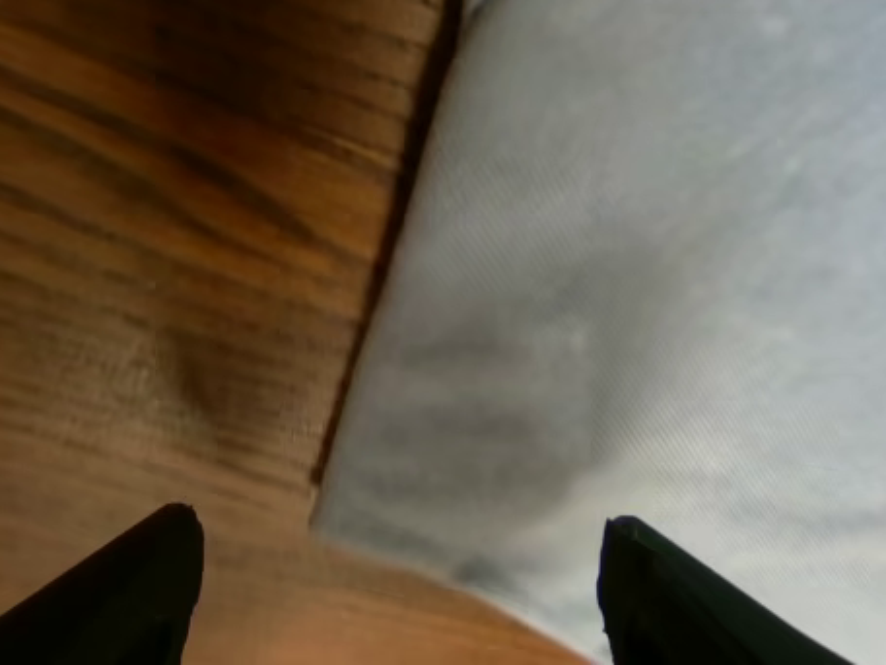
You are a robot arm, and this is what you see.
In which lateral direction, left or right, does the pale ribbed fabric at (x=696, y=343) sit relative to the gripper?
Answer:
Right
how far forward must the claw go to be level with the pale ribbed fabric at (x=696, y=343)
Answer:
2.2 centimeters
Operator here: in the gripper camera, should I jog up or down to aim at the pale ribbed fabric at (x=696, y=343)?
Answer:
Up
